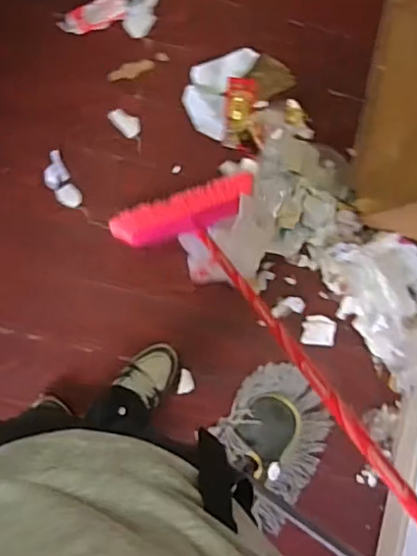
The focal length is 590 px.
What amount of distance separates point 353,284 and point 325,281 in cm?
6.4

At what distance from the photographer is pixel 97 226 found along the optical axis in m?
1.308

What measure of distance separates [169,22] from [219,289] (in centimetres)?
65.2

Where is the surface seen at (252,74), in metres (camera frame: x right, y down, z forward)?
(0.106, -0.488, 1.385)

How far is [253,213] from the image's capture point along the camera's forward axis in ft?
4.317

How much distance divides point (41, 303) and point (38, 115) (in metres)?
0.436

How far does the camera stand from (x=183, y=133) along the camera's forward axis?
53.82 inches

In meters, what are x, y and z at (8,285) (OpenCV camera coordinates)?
(-0.449, 0.018, 1.301)

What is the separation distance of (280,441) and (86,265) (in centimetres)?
58.5

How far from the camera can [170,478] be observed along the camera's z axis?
0.483 metres

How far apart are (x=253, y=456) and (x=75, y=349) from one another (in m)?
0.464

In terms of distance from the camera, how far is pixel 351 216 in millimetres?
1331

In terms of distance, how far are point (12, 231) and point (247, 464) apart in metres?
0.743

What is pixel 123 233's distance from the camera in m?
1.310

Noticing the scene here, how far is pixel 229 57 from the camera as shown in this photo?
4.542ft

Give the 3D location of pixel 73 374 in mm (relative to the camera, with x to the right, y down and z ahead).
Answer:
(-307, 217, 1335)

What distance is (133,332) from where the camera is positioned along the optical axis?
1.339 meters

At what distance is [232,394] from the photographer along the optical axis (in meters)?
1.367
